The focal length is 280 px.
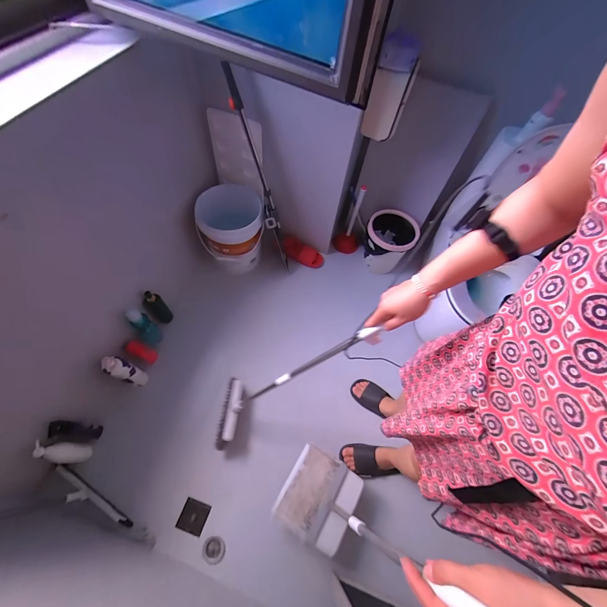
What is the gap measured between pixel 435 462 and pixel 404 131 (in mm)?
1251

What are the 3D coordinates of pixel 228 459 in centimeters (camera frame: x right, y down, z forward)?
(-31.9, 66.6, 121.8)

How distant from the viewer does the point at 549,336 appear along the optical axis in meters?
0.27

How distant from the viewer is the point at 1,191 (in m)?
1.03

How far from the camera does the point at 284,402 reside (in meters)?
1.42

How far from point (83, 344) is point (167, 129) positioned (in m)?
1.25

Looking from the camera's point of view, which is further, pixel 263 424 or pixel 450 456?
pixel 263 424

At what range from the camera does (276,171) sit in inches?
50.55

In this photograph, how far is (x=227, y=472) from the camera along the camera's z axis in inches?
48.26

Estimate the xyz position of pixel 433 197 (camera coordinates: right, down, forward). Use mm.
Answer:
(678, -556, 1487)

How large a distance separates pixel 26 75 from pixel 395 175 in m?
1.34

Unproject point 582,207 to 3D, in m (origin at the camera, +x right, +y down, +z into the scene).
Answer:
(0.371, -0.127, 0.378)

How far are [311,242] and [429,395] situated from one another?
1.22 m

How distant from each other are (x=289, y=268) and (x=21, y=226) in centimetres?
117.7

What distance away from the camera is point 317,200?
1.48 m

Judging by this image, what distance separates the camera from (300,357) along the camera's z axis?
5.543 feet

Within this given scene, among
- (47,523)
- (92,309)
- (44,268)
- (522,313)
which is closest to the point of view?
(522,313)

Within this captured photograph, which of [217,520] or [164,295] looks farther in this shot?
[164,295]

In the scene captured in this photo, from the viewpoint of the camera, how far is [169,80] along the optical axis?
0.78m

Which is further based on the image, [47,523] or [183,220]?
[183,220]

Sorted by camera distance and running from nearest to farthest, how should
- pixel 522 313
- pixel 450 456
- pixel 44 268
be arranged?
1. pixel 522 313
2. pixel 450 456
3. pixel 44 268

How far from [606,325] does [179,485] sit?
1399 mm

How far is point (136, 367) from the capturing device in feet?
3.93
